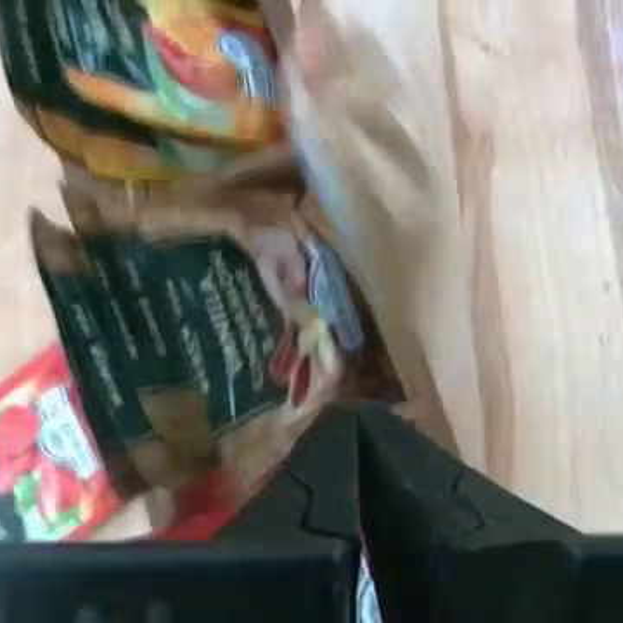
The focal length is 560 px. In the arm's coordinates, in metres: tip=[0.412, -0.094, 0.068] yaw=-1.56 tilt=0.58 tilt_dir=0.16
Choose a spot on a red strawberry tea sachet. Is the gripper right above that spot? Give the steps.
Red strawberry tea sachet: at (7, 461)
Where the gripper would land: (350, 426)
Error right in the image ~ -0.119 m
Error up in the image ~ -0.011 m
Image right, in the arm's axes = (cos(yaw), sin(yaw)) = (cos(-1.56), sin(-1.56)) = (0.011, -1.000)
Image up, in the arm's axes = (-sin(yaw), cos(yaw)) = (1.000, 0.011)
Move = error right * image right + error up * image up = -0.119 * (0.011, -1.000) + (-0.011) * (1.000, 0.011) = (-0.012, 0.119) m
Goal = tip + move = (0.412, -0.094) + (-0.012, 0.119) = (0.400, 0.025) m
Distance to move = sqrt((-0.012)**2 + 0.119**2) = 0.120 m
Lined up (within 0.02 m)? 0.120 >= 0.02, so no
